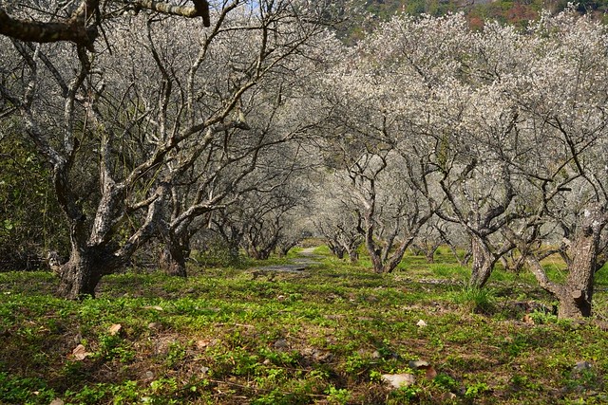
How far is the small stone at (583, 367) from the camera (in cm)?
587.1
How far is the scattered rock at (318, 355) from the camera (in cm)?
551.6
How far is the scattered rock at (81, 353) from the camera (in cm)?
539.1
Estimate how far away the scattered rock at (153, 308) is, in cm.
726.2
